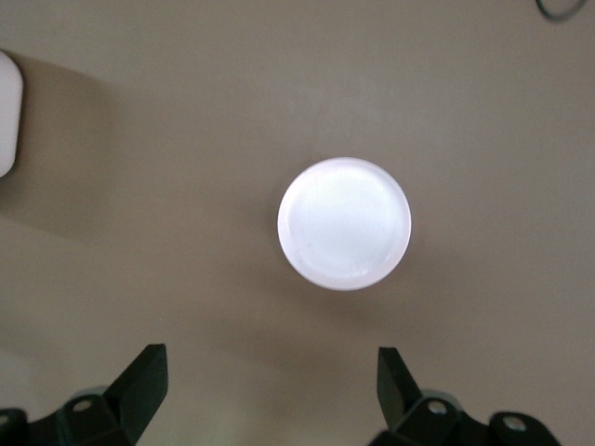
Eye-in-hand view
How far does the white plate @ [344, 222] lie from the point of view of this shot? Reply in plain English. The white plate @ [344, 222] lies at roughly 20.3 in from the camera.
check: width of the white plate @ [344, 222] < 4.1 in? no
